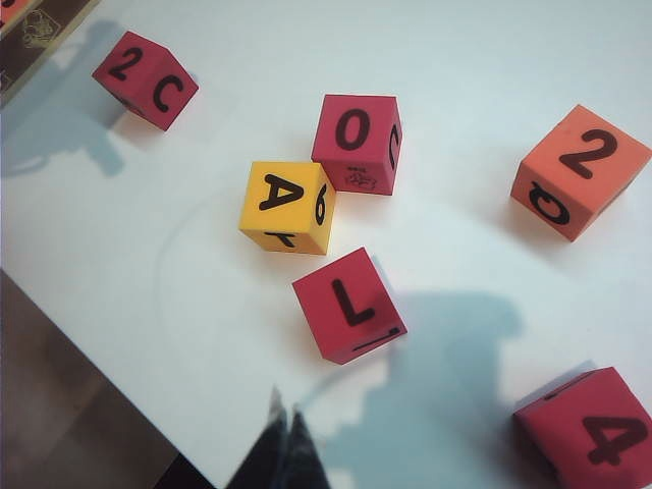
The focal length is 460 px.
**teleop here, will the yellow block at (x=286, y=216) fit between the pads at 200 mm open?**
Yes.

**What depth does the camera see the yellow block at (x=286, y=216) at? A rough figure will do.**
Close to 302 mm.

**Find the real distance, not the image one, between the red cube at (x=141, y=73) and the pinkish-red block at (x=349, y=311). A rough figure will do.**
Just about 262 mm.

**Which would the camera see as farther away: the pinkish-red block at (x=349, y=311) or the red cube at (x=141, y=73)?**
The red cube is deeper.

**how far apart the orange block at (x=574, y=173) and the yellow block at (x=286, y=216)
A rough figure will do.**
Roughly 173 mm.

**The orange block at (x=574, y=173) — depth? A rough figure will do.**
I'd estimate 267 mm.

